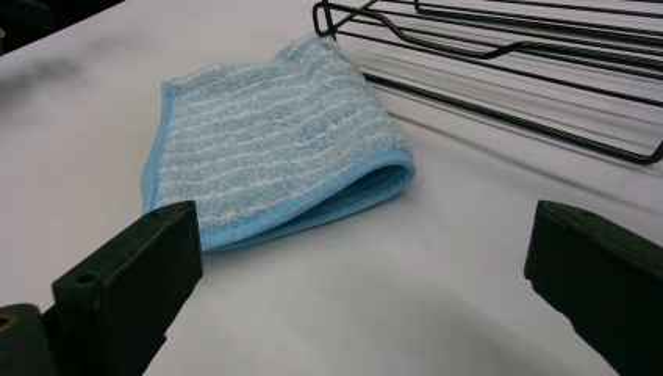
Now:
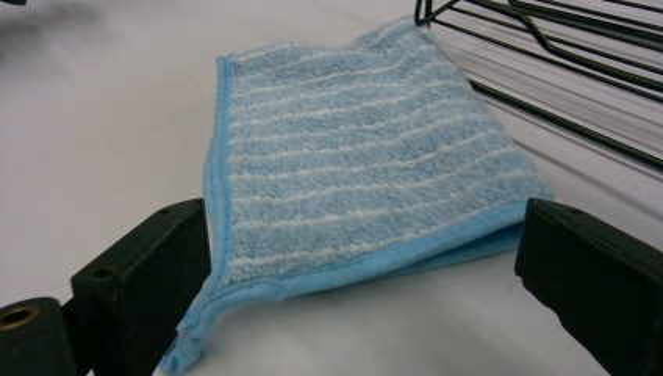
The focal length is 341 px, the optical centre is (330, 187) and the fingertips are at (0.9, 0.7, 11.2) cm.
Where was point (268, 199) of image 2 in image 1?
[189, 182]
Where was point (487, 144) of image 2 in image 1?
[361, 118]
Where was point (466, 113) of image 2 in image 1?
[351, 98]
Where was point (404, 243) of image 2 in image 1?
[290, 201]
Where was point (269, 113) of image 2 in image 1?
[201, 121]
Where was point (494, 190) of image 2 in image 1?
[359, 150]
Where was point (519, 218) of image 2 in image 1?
[374, 167]
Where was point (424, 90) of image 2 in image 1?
[321, 85]
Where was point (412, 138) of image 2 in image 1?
[308, 123]
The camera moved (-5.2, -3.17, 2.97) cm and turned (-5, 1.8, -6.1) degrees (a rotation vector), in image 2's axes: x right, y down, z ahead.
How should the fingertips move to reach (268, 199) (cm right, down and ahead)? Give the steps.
Match in image 1: (189, 182)
Lens distortion: small
With the camera's turn undone = (189, 182) rotated by (5, -1.8, 6.1) degrees = (178, 136)
Parallax in x = 178 − 268 = -90 px
Pixels from centre = 178 − 330 = -152 px
Depth = (focal length × move right − pixels from centre × move ahead) ÷ parallax = (341 × (-5.2) − (-152) × 2.97) ÷ (-90) = (-1773.2 − (-451.44)) ÷ (-90) = -1321.76 ÷ (-90) = 14.7 cm
Right of the camera = (x − centre x) × depth ÷ focal length = (268 − 330) × 14.7 ÷ 341 = -2.7 cm
Down from the camera = (y − centre y) × depth ÷ focal length = (199 − 187) × 14.7 ÷ 341 = 0.5 cm
From the fingertips = (right, down, depth) − fingertips = (-2.7, 0.5, 14.7) − (0.9, 0.7, 11.2) = (-3.6, -0.2, 3.5) cm
Would closing now pinch that exact spot? no
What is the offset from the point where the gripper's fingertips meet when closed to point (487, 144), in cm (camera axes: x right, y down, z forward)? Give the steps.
Match in image 1: (361, 118)
Lens distortion: small
With the camera's turn undone = (361, 118) rotated by (5, -1.8, 6.1) degrees = (360, 90)
Parallax in x = 360 − 487 = -127 px
Pixels from centre = 360 − 330 = 30 px
Depth = (focal length × move right − pixels from centre × move ahead) ÷ parallax = (341 × (-5.2) − 30 × 2.97) ÷ (-127) = (-1773.2 − 89.1) ÷ (-127) = -1862.3 ÷ (-127) = 14.7 cm
Right of the camera = (x − centre x) × depth ÷ focal length = (487 − 330) × 14.7 ÷ 341 = 6.8 cm
Down from the camera = (y − centre y) × depth ÷ focal length = (144 − 187) × 14.7 ÷ 341 = -1.9 cm
From the fingertips = (right, down, depth) − fingertips = (6.8, -1.9, 14.7) − (0.9, 0.7, 11.2) = (5.9, -2.6, 3.5) cm
Would closing now pinch that exact spot? no
